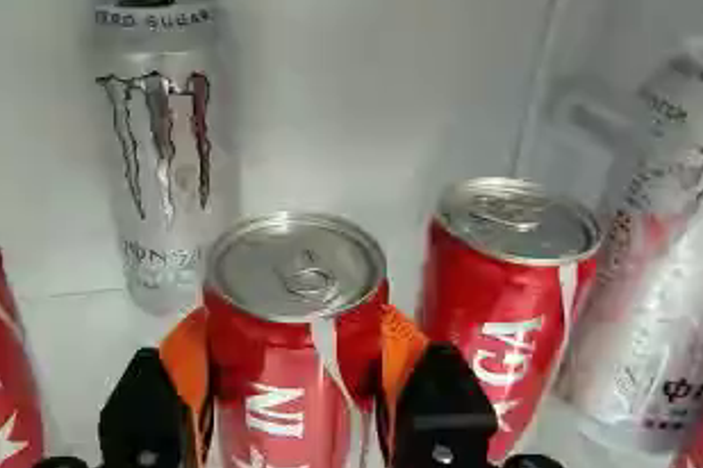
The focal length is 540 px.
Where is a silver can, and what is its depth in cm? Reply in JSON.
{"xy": [155, 42], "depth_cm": 21.5}
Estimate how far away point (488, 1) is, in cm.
28.7
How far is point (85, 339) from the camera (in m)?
0.292
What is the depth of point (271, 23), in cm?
27.5
